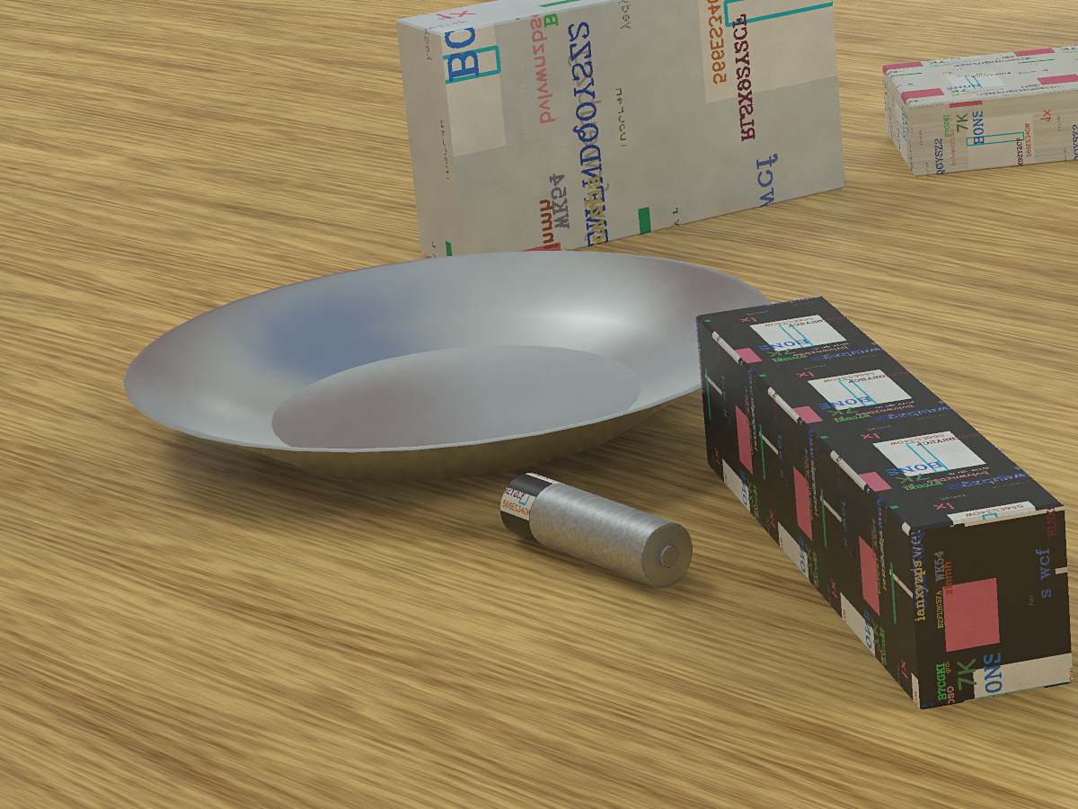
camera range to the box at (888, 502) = 81 cm
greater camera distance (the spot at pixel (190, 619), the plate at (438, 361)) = The plate at (438, 361)
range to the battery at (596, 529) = 90 cm
